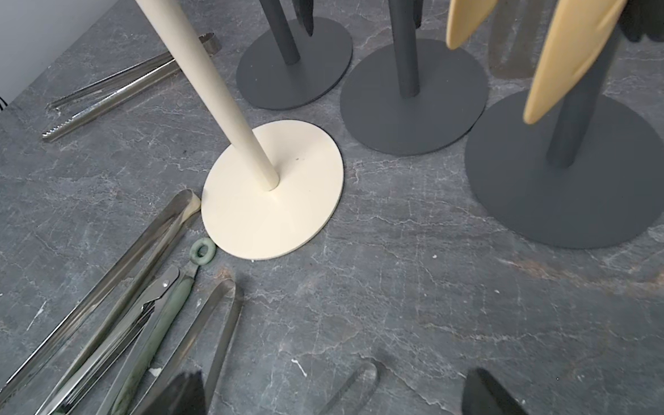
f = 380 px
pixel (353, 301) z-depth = 29 cm
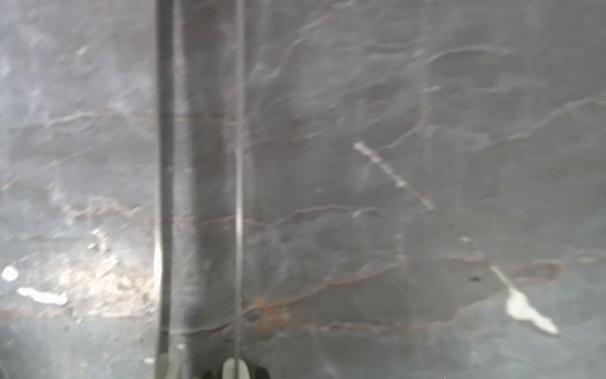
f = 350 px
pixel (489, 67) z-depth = 9 cm
